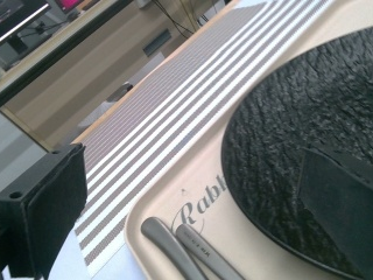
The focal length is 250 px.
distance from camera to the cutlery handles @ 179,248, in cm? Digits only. 18.2
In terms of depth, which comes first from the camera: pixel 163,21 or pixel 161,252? pixel 161,252
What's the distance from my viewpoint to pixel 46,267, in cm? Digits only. 6.6
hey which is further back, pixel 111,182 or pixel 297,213 pixel 111,182
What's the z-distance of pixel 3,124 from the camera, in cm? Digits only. 115.4
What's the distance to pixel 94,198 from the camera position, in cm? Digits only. 28.5
